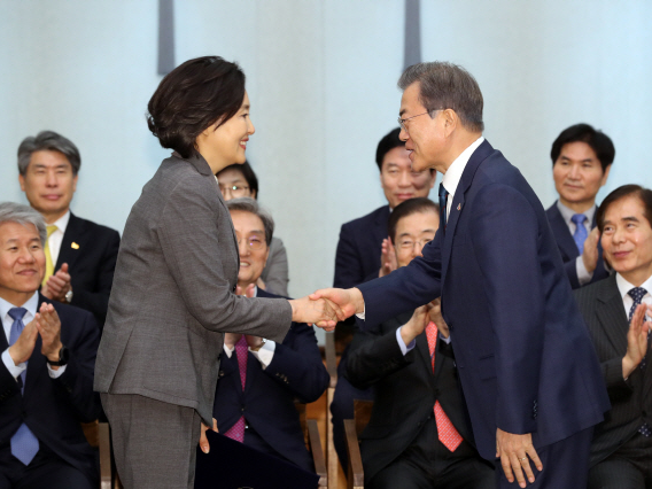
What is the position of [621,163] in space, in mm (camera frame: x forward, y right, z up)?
(10086, 1749, 479)

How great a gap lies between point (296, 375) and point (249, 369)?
21cm

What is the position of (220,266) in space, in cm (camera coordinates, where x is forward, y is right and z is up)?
(417, -26, -5)

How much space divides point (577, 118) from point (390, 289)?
4.92 m

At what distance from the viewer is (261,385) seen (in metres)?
6.22

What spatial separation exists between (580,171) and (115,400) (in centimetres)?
478

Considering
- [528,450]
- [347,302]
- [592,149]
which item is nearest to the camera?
[528,450]

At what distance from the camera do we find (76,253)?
798 cm

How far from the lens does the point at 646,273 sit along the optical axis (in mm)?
6555

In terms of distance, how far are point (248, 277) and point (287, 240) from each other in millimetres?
3316

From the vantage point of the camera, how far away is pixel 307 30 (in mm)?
9876

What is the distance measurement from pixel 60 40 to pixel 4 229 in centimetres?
331

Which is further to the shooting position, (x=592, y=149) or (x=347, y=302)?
(x=592, y=149)

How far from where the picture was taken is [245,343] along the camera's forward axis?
248 inches

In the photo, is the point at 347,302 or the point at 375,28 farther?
the point at 375,28

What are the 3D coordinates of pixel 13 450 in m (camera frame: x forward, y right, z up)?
(5.99, -1.10, -0.72)

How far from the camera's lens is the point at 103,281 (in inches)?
313

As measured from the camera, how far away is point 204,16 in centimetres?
980

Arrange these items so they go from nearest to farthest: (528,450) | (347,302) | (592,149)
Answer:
(528,450) < (347,302) < (592,149)

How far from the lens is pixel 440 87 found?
4.77 m

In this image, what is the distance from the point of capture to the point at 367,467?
6.13m

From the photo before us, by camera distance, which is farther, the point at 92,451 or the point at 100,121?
the point at 100,121

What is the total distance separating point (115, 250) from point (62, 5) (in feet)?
7.07
